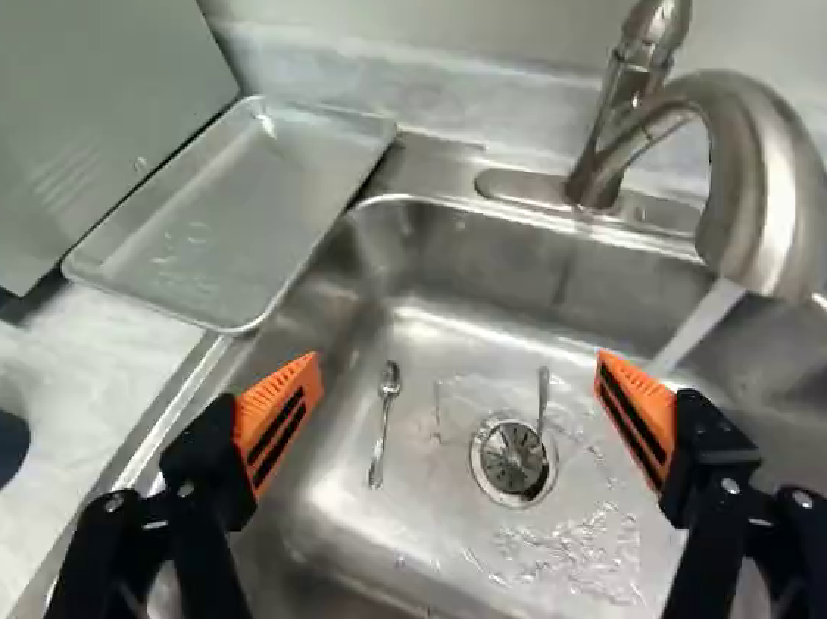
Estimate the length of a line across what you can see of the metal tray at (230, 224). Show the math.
Real span ≈ 31.8 cm
Opposite edges: (149, 303), (347, 112)
Span in pixels = √((347 - 149)² + (303 - 112)²) = 275 px
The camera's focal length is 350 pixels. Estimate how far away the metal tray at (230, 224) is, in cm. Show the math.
Distance = focal length · real span / span in pixels = 350 · 31.8 / 275 = 40.5 cm
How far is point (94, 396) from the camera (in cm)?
29.1
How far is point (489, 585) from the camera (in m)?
0.390
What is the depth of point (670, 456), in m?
0.118
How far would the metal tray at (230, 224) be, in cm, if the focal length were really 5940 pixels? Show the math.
Distance = focal length · real span / span in pixels = 5940 · 31.8 / 275 = 686.9 cm
